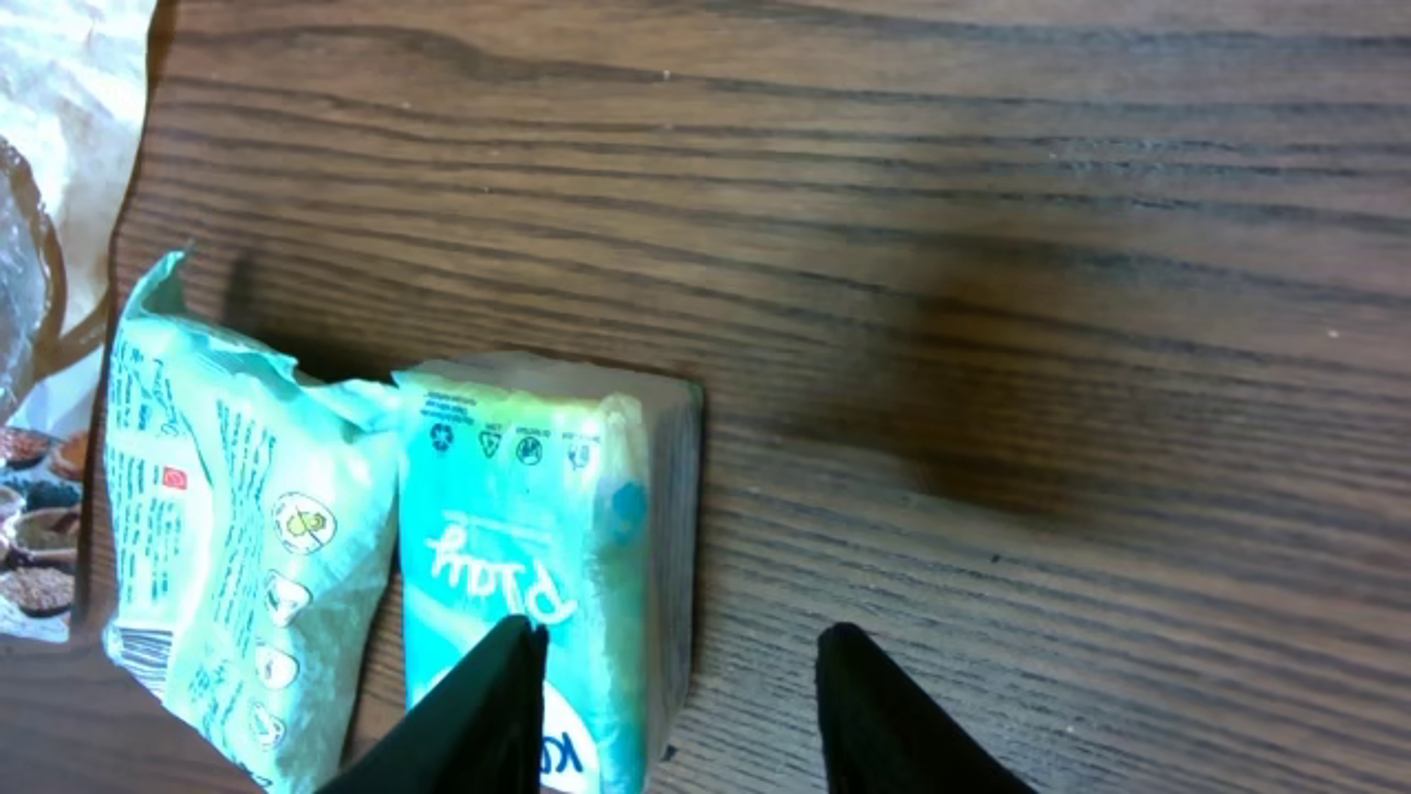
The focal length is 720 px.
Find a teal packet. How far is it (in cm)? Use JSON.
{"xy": [552, 448], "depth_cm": 11.1}
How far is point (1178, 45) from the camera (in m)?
0.098
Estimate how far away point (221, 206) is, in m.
0.171
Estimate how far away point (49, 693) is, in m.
0.240
